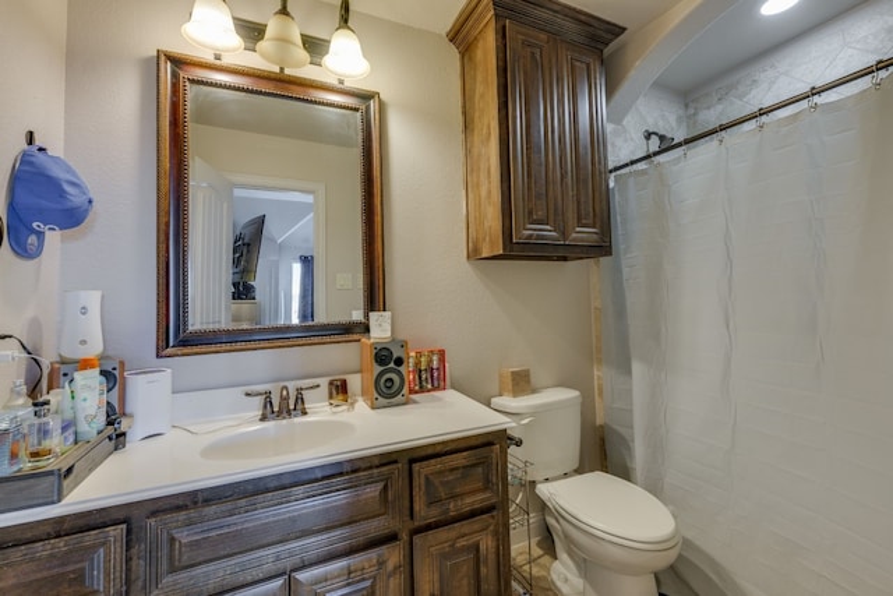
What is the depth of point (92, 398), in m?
0.932
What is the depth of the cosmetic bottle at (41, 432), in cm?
77.3
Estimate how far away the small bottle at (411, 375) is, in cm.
147.9
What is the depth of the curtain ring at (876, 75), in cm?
107.4
